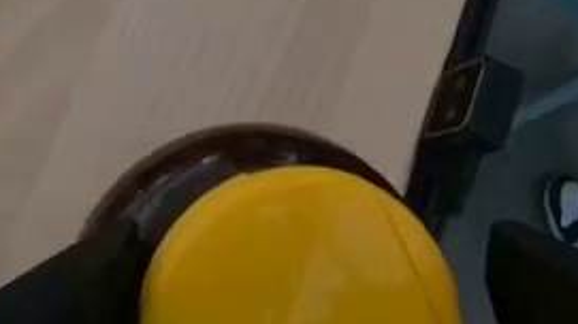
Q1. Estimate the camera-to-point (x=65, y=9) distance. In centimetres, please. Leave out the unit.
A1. 23.3

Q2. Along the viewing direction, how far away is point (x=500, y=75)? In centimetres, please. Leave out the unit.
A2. 38.3

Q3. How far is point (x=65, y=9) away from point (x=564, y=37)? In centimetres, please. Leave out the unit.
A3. 133.1

